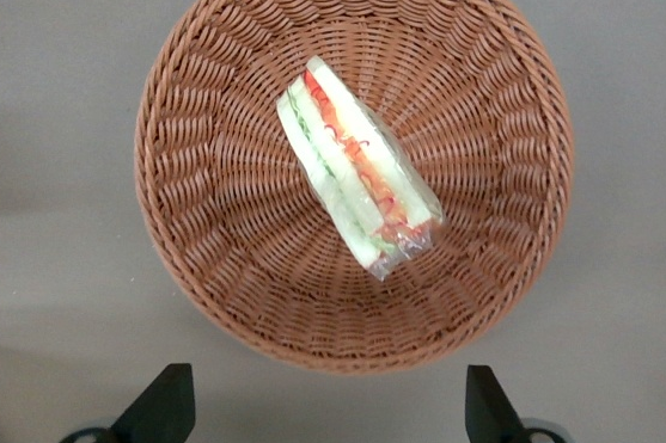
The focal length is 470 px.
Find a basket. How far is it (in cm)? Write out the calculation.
Pixel: (196, 241)
Edge pixels: (199, 0), (508, 309)
Apparent span = √((508 − 199)² + (309 − 0)²) = 437 px
True span ≈ 28.8 cm
Depth = focal length × true span ÷ apparent span = 470 × 28.8 ÷ 437 = 31.0 cm
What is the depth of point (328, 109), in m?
0.285
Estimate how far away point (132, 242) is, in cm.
38.1
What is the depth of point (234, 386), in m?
0.413
